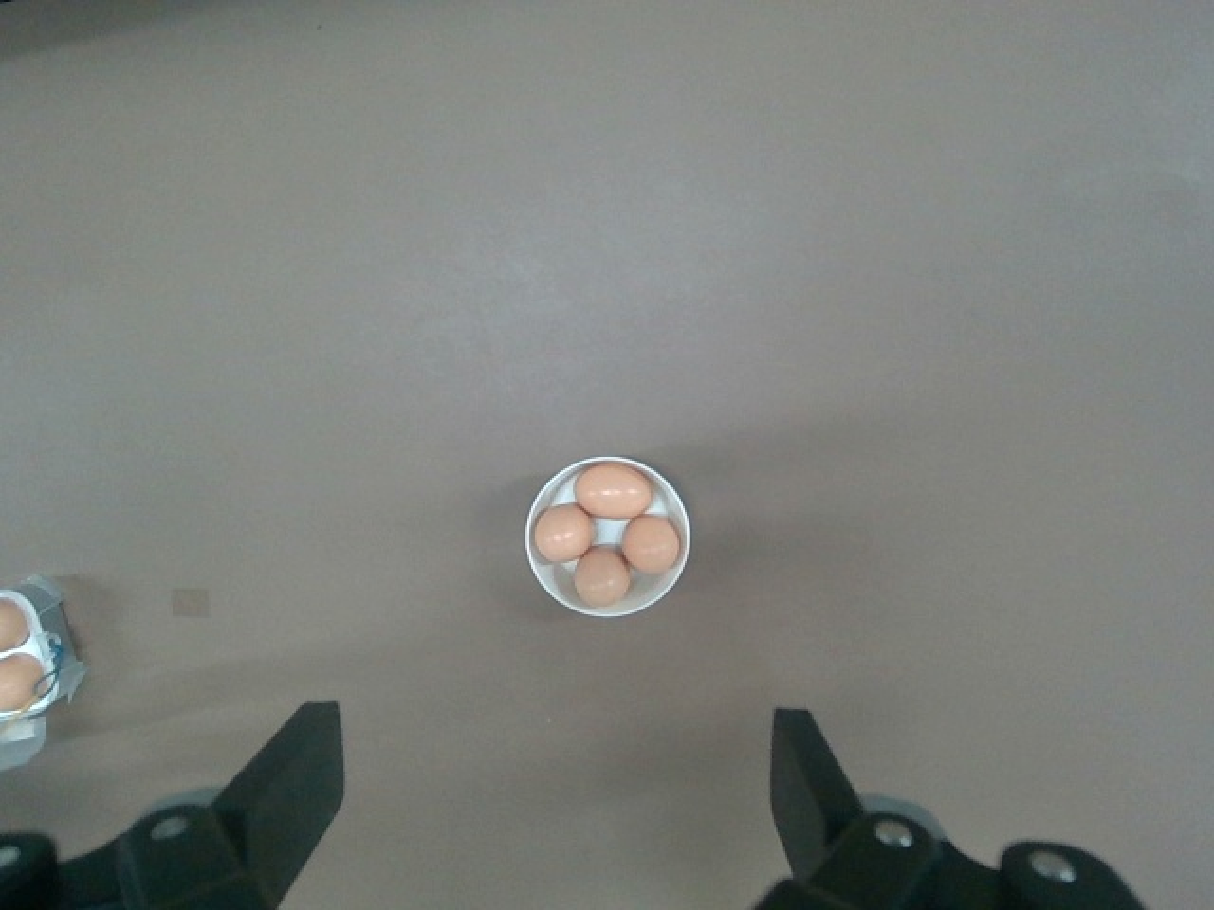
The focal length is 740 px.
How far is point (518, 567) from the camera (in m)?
0.58
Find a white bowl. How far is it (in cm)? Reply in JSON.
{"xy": [554, 577], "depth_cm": 54.7}
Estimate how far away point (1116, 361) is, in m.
0.57
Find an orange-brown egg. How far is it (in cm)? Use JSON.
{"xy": [600, 577], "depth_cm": 53.4}
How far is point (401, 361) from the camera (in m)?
0.56
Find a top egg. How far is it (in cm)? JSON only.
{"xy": [613, 491], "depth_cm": 53.4}
